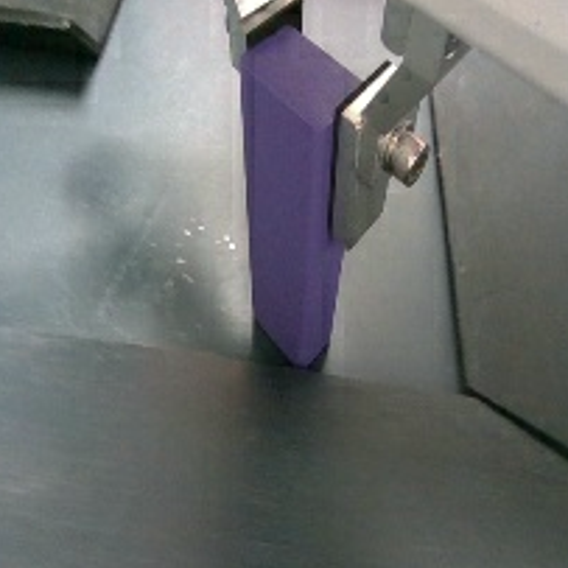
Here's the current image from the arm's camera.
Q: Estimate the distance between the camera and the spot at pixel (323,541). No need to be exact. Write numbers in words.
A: Ten centimetres.
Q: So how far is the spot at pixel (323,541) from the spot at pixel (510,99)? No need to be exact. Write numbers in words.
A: Nineteen centimetres.
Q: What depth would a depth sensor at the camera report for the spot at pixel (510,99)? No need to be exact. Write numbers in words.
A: Twenty-two centimetres.
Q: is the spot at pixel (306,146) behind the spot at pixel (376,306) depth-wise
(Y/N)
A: N.
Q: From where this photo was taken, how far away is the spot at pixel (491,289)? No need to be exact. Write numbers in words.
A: Nineteen centimetres.
